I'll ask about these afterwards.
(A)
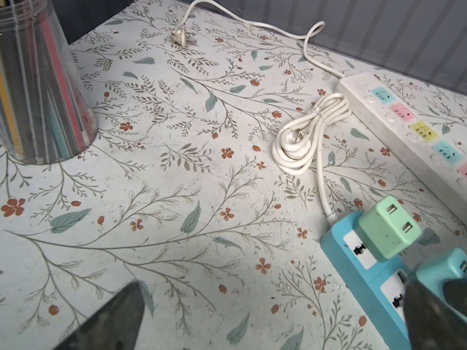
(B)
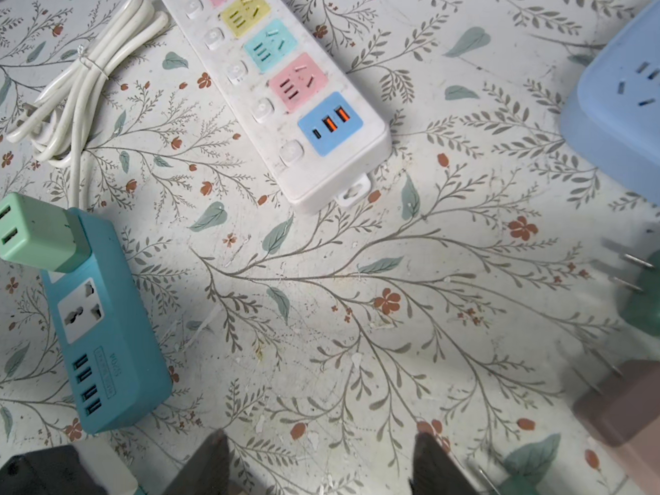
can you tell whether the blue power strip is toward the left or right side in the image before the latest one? right
